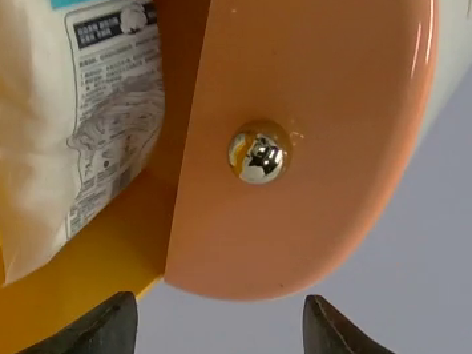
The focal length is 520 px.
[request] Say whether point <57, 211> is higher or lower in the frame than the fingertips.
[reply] Point <57, 211> is higher in the frame.
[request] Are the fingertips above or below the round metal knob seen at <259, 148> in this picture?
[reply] In the picture, the fingertips are below the round metal knob seen at <259, 148>.
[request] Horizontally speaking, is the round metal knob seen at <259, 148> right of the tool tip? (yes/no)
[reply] Yes.
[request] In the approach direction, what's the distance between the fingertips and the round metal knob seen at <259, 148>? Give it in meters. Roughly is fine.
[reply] Still 0.06 m.
